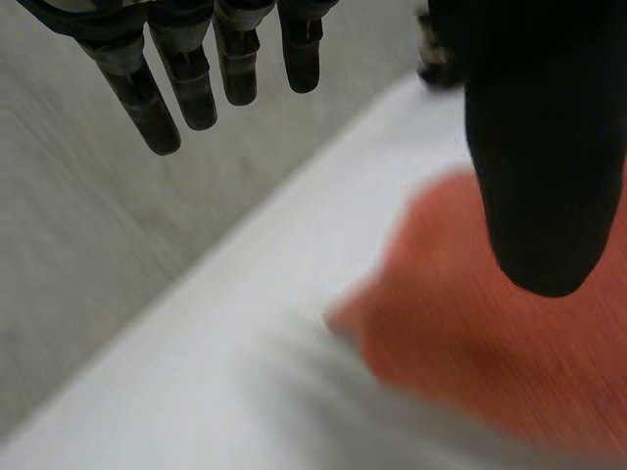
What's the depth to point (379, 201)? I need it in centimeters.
About 44.3 centimeters from the camera.
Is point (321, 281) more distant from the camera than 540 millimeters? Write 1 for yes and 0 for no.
0
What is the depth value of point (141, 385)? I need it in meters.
Looks like 0.420 meters.
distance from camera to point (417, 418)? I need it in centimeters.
Roughly 21.4 centimeters.
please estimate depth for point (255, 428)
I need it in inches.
Roughly 10.8 inches from the viewpoint.
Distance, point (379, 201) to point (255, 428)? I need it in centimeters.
Roughly 27.3 centimeters in a straight line.
